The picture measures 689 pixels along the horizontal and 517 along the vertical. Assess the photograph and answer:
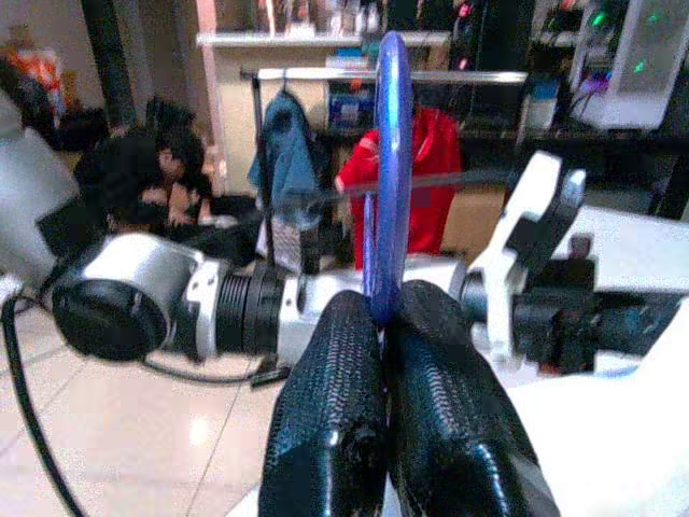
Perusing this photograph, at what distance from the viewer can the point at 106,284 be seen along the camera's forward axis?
9.98 inches

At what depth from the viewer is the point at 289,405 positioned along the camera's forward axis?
0.06 metres

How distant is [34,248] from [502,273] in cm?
26.9

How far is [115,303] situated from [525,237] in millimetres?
229

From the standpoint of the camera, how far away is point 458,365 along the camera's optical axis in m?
0.07

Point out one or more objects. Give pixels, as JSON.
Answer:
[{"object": "clothes rail", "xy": [355, 75]}, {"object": "red garment", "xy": [431, 145]}]

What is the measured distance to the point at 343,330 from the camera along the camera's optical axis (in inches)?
2.81

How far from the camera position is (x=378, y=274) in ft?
0.26

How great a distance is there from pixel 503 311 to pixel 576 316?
0.133 ft

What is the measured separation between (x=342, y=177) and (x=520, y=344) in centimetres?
87.1

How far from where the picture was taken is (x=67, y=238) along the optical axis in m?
0.27

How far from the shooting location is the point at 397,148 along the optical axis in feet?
0.23

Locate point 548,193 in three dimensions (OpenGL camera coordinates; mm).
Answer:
(98, 29, -209)

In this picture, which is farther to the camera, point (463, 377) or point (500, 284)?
point (500, 284)

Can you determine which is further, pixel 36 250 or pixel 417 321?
pixel 36 250

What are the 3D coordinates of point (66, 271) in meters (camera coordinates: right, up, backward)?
(-0.168, -0.011, -0.262)

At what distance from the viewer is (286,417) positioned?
0.201ft
